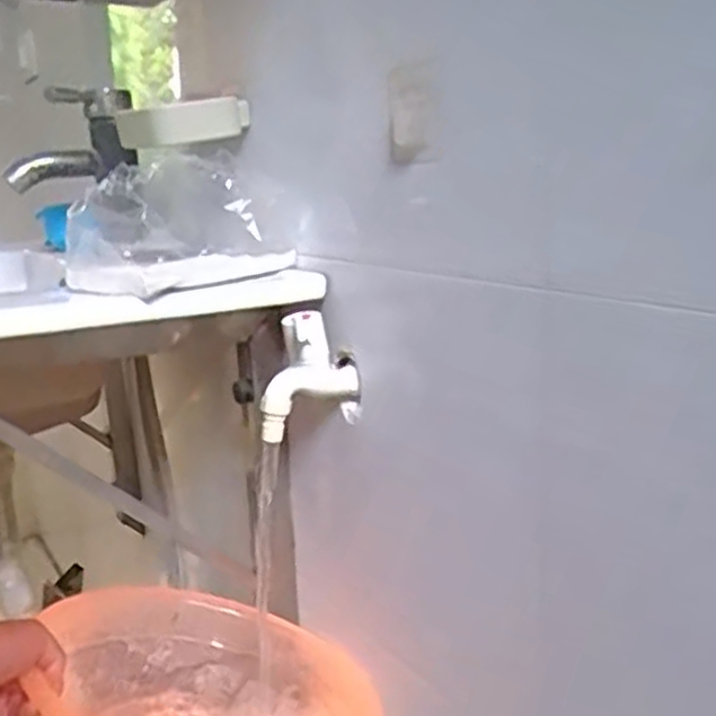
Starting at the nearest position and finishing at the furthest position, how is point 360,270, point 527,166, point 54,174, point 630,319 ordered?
point 527,166
point 630,319
point 360,270
point 54,174

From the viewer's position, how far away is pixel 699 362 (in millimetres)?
402

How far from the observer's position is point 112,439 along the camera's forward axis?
113.1 cm

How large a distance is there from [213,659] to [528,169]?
0.52m

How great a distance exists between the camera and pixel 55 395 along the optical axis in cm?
82.0

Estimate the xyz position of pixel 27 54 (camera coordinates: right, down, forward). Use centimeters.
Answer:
(-51.0, -46.9, 125.9)

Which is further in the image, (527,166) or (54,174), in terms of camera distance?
(54,174)

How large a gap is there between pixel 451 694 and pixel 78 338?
0.46 m

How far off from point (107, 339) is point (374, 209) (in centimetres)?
22.7

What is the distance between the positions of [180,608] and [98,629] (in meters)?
0.07

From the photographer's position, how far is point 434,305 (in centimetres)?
55.0

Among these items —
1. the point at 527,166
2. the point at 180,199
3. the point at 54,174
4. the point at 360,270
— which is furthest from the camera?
the point at 54,174

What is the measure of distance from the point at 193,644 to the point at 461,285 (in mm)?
406

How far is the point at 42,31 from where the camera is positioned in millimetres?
1205

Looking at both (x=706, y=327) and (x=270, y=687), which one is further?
(x=270, y=687)

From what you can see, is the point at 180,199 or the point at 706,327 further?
the point at 180,199

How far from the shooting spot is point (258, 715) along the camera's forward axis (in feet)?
2.06

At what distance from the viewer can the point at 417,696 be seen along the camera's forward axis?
29.85 inches

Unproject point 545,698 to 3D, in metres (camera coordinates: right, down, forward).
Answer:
(0.161, 0.293, 0.694)

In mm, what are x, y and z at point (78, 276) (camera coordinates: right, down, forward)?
(-196, -57, 570)

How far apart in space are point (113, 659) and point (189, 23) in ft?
1.84

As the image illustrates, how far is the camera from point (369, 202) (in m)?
0.60

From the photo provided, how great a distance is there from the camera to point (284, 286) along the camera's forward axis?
60.5cm
